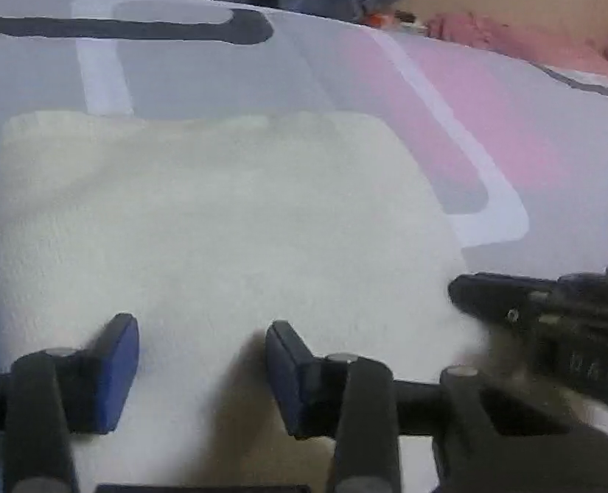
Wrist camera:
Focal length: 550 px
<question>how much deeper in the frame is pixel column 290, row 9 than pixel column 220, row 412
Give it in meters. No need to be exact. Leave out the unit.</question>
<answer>1.01</answer>
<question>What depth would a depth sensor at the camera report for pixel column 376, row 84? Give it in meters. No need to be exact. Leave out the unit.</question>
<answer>0.35</answer>
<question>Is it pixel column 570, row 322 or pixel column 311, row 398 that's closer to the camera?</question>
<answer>pixel column 311, row 398</answer>
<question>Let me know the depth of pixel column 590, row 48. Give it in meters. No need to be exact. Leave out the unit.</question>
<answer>1.68</answer>
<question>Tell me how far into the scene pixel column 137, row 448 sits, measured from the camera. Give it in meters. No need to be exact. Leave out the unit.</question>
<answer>0.13</answer>
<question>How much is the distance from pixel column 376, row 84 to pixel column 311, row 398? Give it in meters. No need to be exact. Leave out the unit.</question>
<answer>0.28</answer>
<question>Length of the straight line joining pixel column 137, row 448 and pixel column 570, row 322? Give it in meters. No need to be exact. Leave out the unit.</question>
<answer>0.15</answer>
